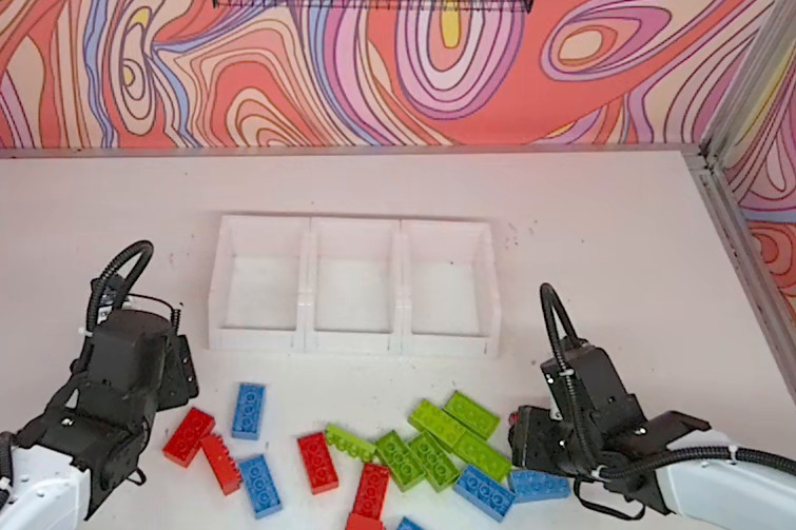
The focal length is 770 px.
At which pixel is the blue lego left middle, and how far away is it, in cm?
(265, 496), 86.1 cm
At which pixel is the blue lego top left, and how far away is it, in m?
(250, 403), 0.943 m
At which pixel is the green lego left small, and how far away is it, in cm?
(362, 451), 89.6 cm
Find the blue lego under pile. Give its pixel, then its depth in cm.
(486, 494), 86.8 cm
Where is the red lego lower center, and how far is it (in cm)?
(367, 522), 84.2 cm
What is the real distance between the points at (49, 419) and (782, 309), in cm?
101.2
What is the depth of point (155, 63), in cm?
116.3
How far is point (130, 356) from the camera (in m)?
0.646
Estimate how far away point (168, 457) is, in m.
0.900
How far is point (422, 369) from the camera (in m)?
0.987
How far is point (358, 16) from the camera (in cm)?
111.1
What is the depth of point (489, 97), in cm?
121.8
